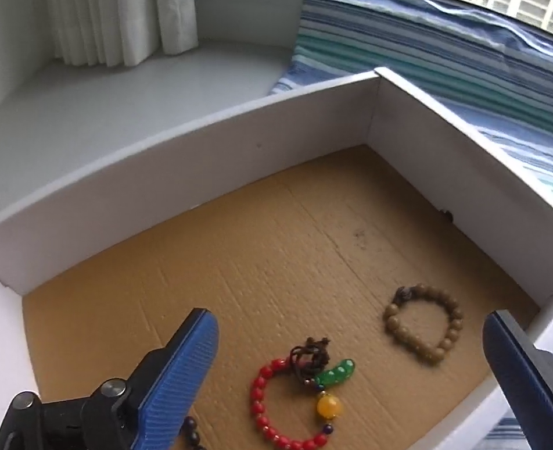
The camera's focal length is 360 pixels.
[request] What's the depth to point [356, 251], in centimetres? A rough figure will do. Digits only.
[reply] 33
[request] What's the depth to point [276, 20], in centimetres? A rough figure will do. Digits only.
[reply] 58
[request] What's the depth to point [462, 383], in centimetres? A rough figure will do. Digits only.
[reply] 24
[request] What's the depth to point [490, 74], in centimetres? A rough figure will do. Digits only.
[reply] 47
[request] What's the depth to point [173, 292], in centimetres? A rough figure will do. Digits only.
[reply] 31
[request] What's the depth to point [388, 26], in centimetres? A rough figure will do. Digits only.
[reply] 50
